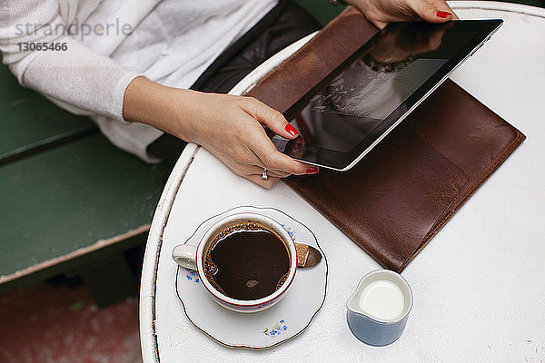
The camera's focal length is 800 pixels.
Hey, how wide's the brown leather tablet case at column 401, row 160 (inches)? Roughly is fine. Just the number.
9
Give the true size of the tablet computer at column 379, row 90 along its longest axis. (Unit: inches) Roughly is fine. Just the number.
10
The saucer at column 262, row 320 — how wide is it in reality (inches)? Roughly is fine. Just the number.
5
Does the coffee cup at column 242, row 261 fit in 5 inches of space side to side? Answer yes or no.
Yes
